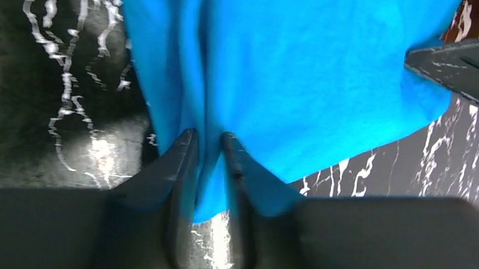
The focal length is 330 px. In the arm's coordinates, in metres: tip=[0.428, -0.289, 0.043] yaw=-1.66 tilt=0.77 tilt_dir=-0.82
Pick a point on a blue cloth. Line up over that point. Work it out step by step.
Blue cloth: at (276, 8)
Spot straight below the gripper: (209, 138)
Offset right in the image ≈ 0.051 m
Offset up in the image ≈ 0.057 m
Image right, in the arm's axes = (cos(yaw), sin(yaw)) = (cos(-1.66), sin(-1.66)) = (-0.089, -0.996)
Image up, in the arm's axes = (-sin(yaw), cos(yaw)) = (0.996, -0.089)
Move = offset right * image right + offset up * image up = 0.051 * (-0.089, -0.996) + 0.057 * (0.996, -0.089) = (0.052, -0.056) m
New position = tip + move = (0.428, -0.289) + (0.052, -0.056) = (0.480, -0.345) m
Distance to move = sqrt(0.052^2 + (-0.056)^2) = 0.076 m
Lined up to begin with (within 0.02 m)? 0.076 >= 0.02, so no
